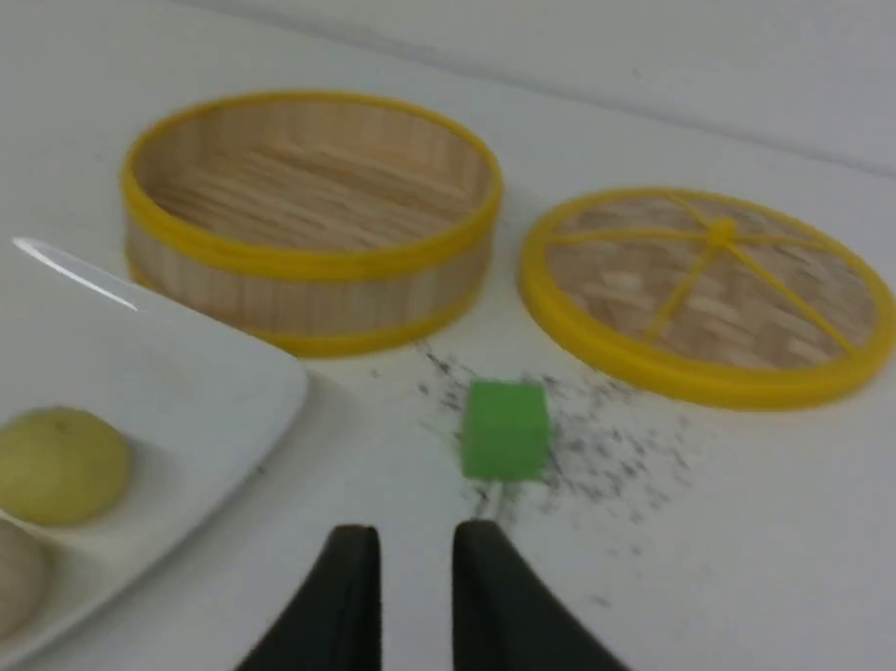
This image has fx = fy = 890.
basket (x, y):
(312, 283)
woven lid (x, y):
(708, 293)
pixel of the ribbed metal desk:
Not in this picture.
the plate near (124, 334) z-depth:
0.472 m.
